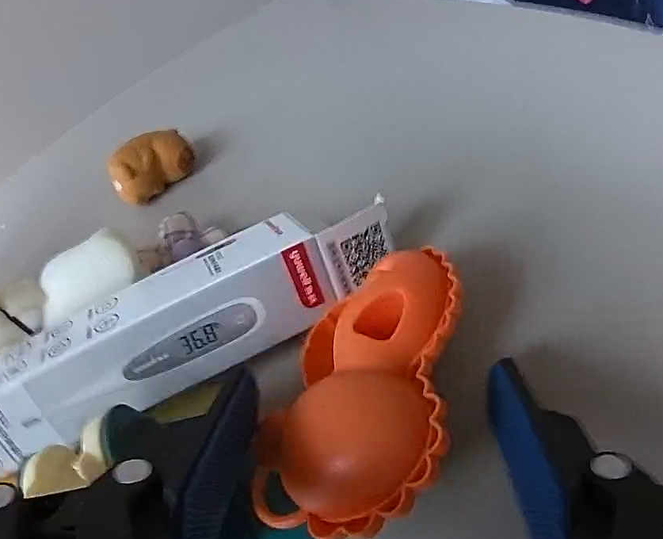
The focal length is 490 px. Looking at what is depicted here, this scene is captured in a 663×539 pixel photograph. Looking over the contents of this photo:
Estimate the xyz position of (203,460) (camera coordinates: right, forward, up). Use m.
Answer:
(-0.024, 0.082, -0.035)

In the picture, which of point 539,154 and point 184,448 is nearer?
point 184,448

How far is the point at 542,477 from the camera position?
7.3 centimetres

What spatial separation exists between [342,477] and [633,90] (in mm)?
216

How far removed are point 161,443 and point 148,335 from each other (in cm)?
4.5

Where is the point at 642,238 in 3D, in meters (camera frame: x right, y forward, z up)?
(0.103, 0.138, 0.010)

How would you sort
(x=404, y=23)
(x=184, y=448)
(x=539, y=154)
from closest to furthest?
(x=184, y=448) → (x=539, y=154) → (x=404, y=23)

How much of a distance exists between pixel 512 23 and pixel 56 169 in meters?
0.35

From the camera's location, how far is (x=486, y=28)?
27.2cm

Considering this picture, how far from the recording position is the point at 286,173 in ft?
0.73

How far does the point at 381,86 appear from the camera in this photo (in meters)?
0.25

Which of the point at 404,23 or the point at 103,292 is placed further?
the point at 404,23

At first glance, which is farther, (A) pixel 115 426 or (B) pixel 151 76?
(B) pixel 151 76

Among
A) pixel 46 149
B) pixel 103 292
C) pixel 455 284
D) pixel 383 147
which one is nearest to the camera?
pixel 455 284

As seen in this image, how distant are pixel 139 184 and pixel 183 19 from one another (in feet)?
0.89

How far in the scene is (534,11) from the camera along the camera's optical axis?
0.28 meters

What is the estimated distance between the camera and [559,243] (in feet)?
0.49

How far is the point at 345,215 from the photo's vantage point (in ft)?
0.62

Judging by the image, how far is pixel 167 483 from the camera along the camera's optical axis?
75mm

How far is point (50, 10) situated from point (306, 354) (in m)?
0.40

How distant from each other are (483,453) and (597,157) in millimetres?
126

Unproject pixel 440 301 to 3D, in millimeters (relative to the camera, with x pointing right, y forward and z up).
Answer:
(26, 117, -8)

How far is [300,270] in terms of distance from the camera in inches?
5.44
